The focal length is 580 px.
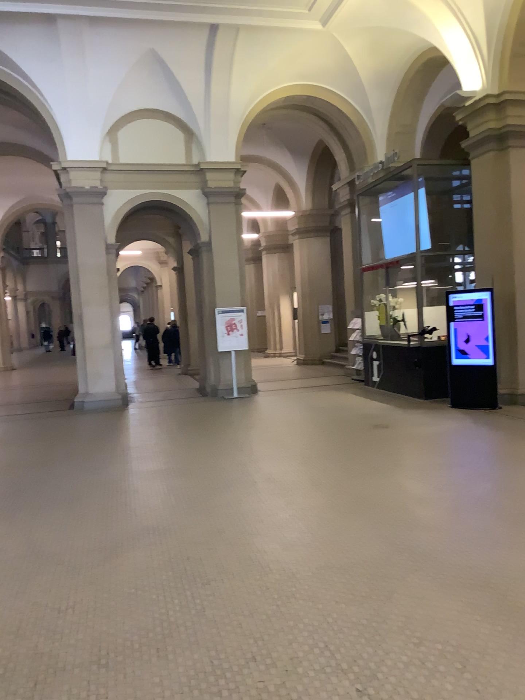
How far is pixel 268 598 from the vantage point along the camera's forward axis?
3.24 m

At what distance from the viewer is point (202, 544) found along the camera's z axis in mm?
4074

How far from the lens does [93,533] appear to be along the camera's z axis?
4.39m

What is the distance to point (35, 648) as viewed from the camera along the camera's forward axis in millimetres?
2881

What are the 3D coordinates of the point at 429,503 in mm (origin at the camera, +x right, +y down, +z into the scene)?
(1325, 1269, 4570)

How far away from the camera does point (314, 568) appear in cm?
358

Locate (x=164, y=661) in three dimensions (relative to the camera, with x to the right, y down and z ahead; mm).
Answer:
(-455, 1494, 2709)

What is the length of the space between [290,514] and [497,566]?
161 centimetres

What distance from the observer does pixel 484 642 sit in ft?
8.85

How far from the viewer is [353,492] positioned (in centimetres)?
494

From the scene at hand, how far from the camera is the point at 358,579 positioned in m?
3.40

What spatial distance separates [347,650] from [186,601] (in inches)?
39.2

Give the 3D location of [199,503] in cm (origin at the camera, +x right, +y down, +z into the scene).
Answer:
(-53, 137, 493)

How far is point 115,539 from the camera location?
426cm
